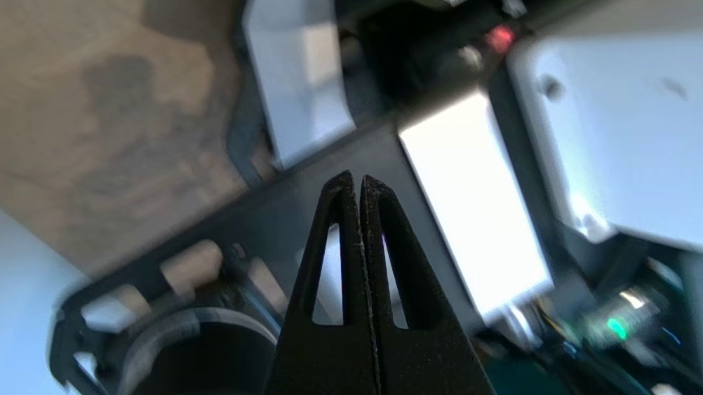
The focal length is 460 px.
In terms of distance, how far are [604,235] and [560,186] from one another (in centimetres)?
5.4

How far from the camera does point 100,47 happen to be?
2.050 feet

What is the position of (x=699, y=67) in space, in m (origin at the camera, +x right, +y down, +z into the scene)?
(0.137, -0.051, 0.190)

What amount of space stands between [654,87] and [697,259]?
0.151 meters

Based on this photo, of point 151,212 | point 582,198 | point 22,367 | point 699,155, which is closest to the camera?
point 699,155

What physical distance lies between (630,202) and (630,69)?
0.079m

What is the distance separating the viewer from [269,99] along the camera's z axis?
18.82 inches

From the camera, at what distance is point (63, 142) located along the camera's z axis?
66.3 cm

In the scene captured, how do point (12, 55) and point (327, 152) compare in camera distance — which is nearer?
point (327, 152)

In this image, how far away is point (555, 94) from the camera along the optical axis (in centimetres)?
25.9

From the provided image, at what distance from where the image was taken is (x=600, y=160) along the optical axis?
264 millimetres

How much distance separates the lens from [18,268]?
2.144ft

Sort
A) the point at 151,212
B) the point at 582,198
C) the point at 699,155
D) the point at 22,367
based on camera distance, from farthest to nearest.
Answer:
the point at 151,212 > the point at 22,367 > the point at 582,198 > the point at 699,155

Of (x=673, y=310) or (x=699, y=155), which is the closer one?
(x=699, y=155)

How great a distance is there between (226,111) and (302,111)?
28.3cm

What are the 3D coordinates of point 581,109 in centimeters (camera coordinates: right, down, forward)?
(12.4, -4.8, 25.6)

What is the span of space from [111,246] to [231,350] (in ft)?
2.124

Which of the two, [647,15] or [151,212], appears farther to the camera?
[151,212]

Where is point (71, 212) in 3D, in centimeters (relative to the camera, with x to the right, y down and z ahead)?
(-45.5, 2.3, 71.3)

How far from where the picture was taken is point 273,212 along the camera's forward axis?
24.9cm

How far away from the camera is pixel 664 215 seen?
245mm

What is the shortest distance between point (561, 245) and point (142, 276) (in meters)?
0.259

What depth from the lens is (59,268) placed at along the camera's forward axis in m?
0.737
